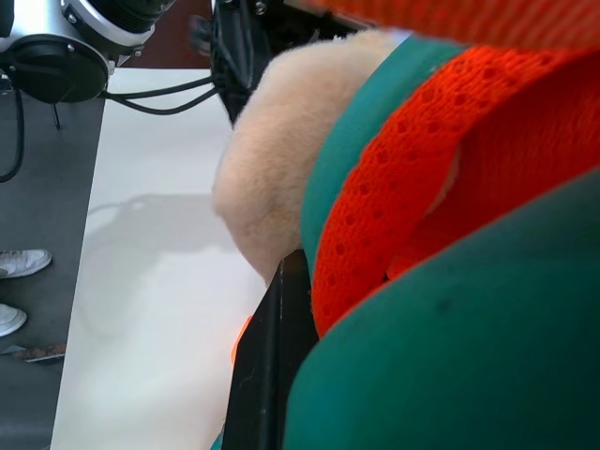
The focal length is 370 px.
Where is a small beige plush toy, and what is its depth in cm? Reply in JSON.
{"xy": [311, 82], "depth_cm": 8.6}
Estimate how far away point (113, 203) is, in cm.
37.9
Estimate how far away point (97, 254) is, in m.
0.321
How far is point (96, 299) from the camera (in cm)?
28.7
